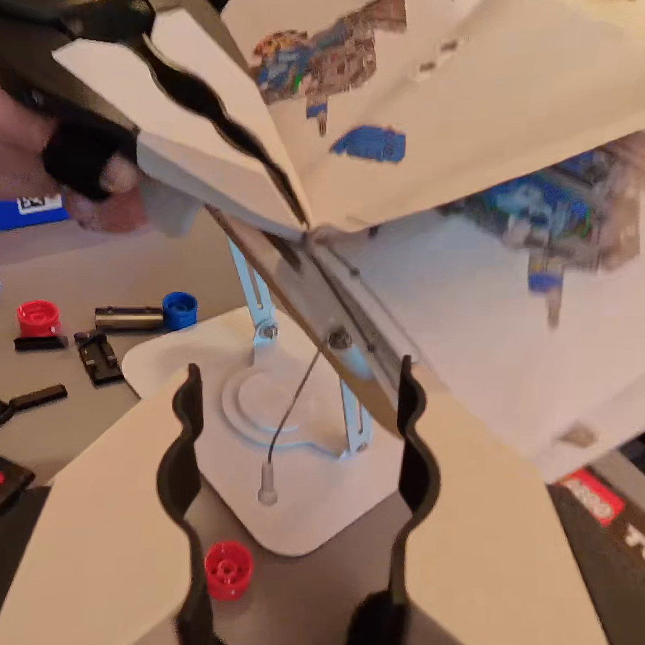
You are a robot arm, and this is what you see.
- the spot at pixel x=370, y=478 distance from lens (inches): 16
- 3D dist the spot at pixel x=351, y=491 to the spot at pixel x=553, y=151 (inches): 11
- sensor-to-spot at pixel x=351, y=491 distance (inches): 15
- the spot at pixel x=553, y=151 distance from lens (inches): 7
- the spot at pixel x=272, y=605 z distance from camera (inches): 12
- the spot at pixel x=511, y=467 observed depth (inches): 4
